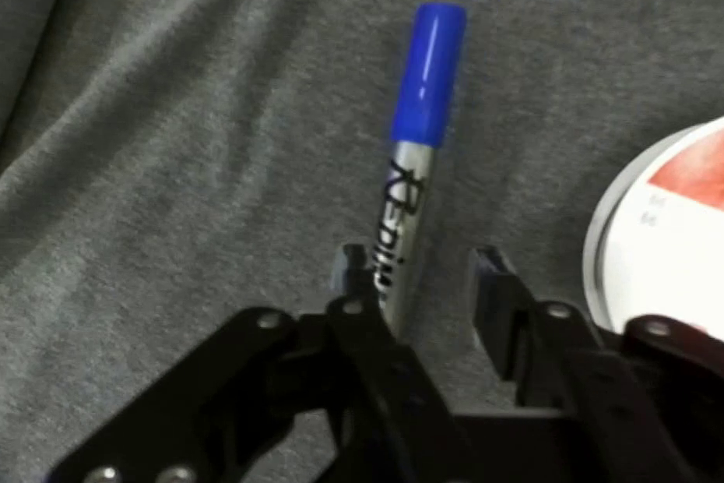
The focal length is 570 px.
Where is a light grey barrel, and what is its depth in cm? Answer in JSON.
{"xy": [406, 201], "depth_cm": 19.3}
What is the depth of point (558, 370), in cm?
10.1
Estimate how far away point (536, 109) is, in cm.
20.5
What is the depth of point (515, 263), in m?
0.21
